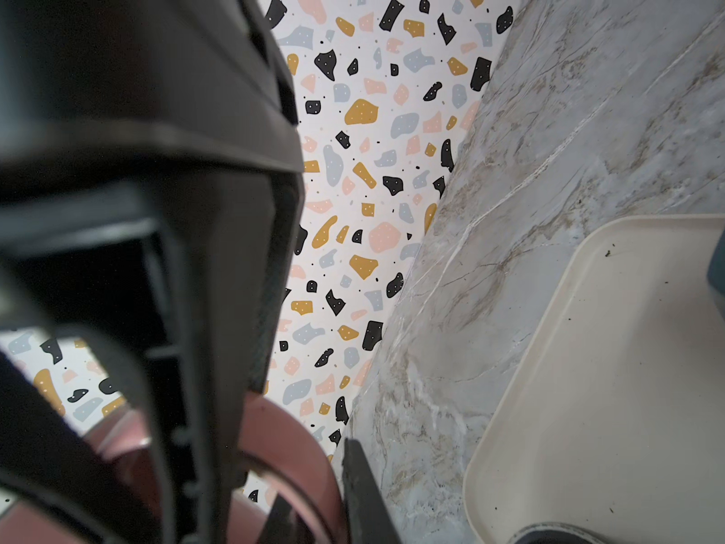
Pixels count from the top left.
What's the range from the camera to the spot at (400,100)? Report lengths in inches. About 22.6 in
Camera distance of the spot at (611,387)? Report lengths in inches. About 9.1 in
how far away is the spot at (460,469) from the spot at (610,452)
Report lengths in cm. About 13.8 cm
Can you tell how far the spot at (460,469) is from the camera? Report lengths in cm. About 31.1 cm
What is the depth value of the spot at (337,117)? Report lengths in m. About 0.542 m
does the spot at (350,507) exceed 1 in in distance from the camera Yes
